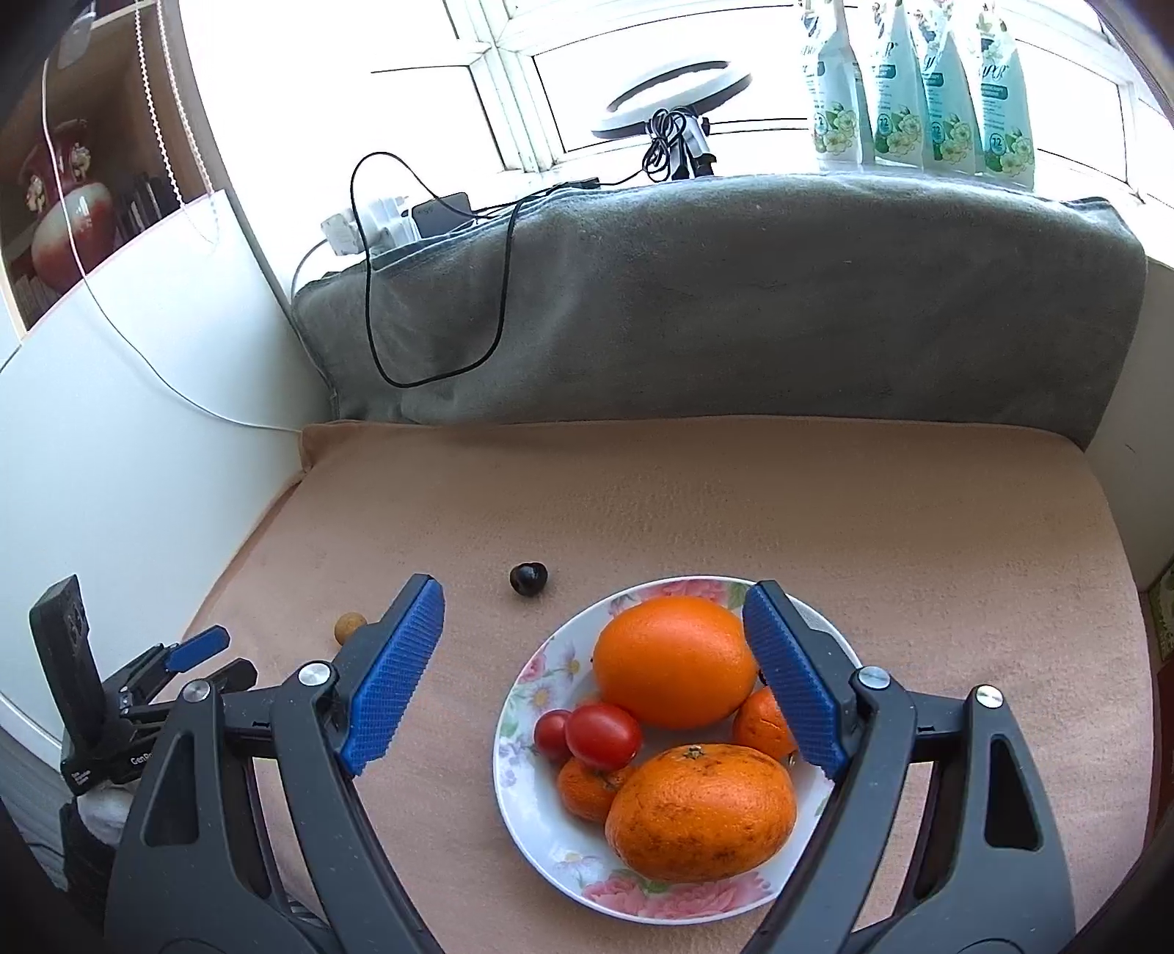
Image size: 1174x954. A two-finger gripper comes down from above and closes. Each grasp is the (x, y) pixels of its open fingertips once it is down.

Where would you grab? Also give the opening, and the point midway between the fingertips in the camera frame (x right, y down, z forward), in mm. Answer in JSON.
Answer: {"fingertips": [[497, 583], [566, 578]], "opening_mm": 50, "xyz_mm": [-40, 78, 294]}

